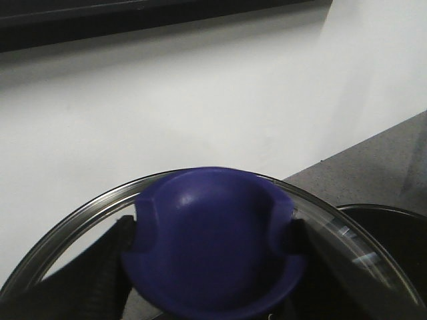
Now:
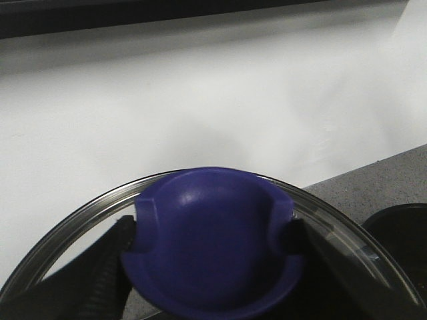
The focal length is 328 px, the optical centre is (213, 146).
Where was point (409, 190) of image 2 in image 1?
[351, 187]
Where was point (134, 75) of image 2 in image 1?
[48, 96]
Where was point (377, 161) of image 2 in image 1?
[321, 160]
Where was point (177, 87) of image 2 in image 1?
[101, 105]
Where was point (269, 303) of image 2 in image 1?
on the gripper
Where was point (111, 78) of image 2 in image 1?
[21, 102]
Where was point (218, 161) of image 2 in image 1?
hidden
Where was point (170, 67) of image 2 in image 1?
[90, 86]
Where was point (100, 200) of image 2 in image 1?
moved
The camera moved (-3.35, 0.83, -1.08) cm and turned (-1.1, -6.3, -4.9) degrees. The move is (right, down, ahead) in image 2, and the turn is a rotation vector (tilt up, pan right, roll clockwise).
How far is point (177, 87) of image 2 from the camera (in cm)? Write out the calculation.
Match in image 1: (101, 105)
Lens distortion: small
With the camera's turn undone = (101, 105) rotated by (1.1, 6.3, 4.9) degrees = (144, 92)
Disparity in x = 144 - 177 = -33 px
Pixels from centre = 144 - 213 = -69 px
Depth = (focal length * move right - pixels from centre * move ahead) / disparity = (328 * (-3.35) - (-69) * (-1.08)) / (-33) = (-1098.8 - 74.52) / (-33) = -1173.32 / (-33) = 35.6 cm
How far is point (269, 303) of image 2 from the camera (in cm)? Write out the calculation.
Match in image 1: it moves with the camera, so can't triangulate
Estimated depth ≈ 8.9 cm
